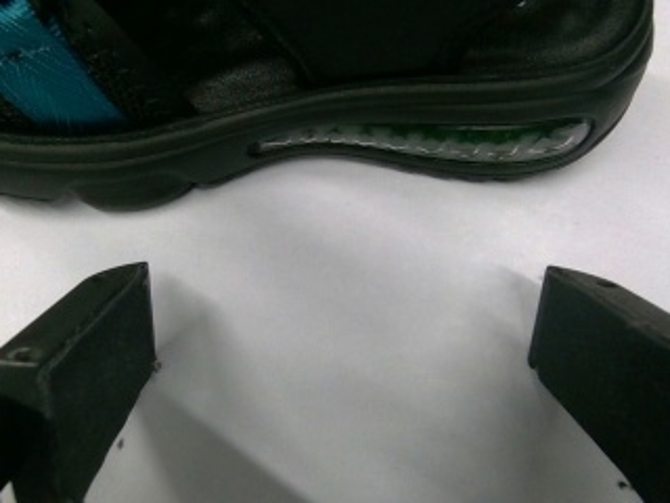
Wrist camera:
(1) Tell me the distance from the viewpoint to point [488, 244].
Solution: 127 millimeters
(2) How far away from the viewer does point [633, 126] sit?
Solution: 150 millimeters
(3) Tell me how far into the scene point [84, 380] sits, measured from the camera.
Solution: 61 millimeters
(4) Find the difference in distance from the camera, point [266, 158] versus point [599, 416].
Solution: 49 millimeters
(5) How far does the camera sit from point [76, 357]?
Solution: 58 millimeters
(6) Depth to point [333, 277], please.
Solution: 118 millimeters
